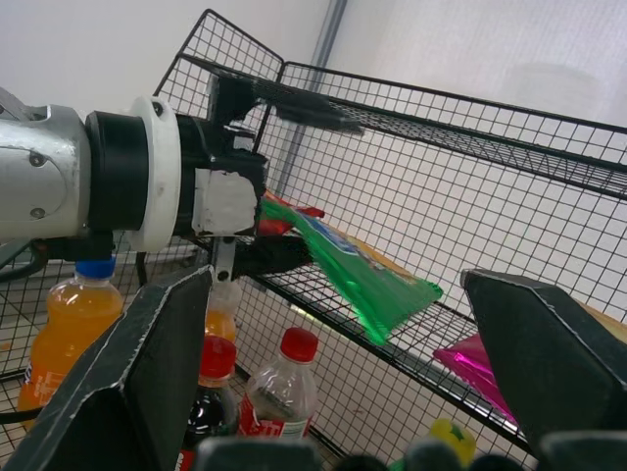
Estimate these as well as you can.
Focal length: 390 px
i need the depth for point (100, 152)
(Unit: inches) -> 5.7
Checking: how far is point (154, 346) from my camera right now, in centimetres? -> 6.7
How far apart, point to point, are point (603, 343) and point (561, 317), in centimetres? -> 0.7
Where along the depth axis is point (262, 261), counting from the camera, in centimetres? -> 22.8
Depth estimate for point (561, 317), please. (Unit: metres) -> 0.069
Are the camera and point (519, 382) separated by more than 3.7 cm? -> Yep
